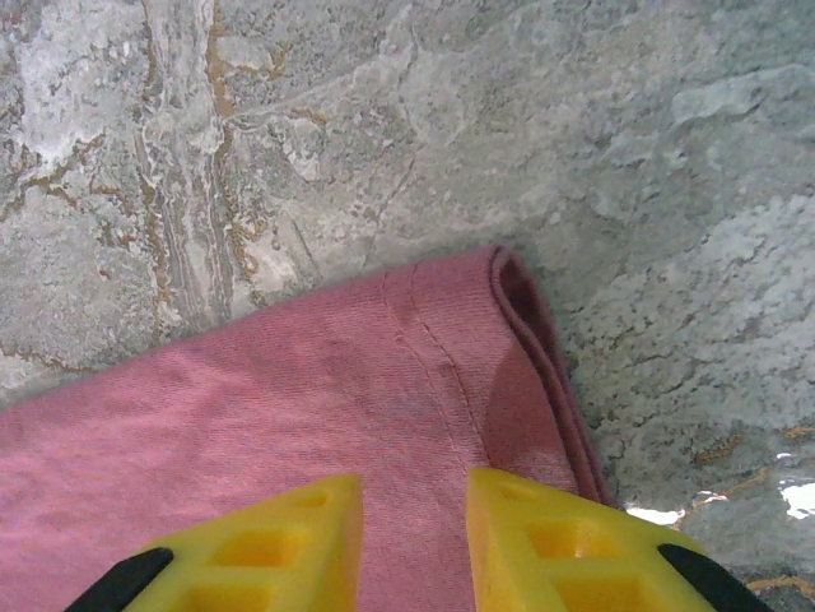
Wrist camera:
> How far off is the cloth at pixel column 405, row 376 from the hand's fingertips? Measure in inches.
0.9in
